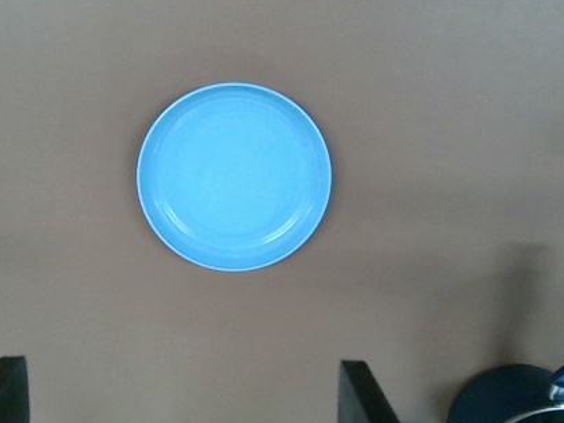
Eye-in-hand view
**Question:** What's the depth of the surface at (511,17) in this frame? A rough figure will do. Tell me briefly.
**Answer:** 21 inches.

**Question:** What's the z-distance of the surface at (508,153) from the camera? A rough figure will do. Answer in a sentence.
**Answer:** It's about 23 inches away.

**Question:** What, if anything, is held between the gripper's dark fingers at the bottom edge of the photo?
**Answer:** Nothing is held between the gripper's fingers.

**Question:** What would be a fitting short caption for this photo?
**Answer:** Blue plate on a plain surface

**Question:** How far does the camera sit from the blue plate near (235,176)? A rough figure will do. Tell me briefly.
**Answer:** 22 inches.

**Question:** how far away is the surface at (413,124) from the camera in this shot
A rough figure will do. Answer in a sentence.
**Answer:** It's roughly 22 inches from the lens.

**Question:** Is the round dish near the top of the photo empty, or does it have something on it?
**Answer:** It is empty.

